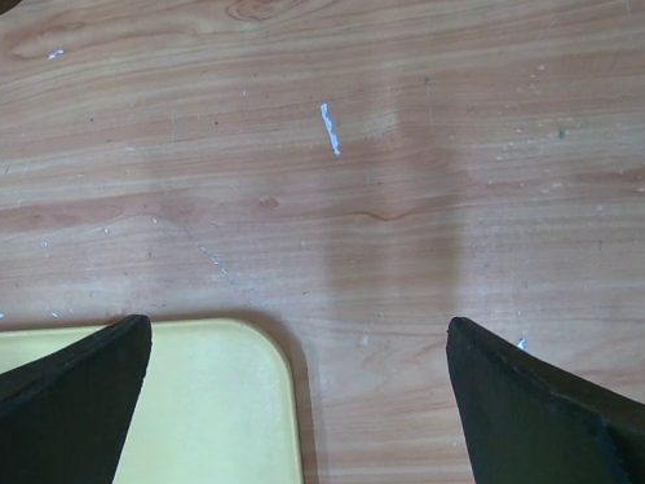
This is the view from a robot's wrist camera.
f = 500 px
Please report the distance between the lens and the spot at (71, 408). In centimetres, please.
Approximately 10.1 cm.
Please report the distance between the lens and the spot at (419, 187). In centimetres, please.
Approximately 24.5 cm.
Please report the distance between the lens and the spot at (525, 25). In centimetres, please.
Approximately 23.4 cm.
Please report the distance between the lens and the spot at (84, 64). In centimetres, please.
Approximately 27.0 cm.
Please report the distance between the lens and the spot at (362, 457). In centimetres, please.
Approximately 25.5 cm.
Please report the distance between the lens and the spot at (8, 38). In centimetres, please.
Approximately 27.7 cm.
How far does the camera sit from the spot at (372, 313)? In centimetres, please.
Estimated at 25.1 cm.
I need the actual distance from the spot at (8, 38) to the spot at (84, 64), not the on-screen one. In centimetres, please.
Close to 4.9 cm.
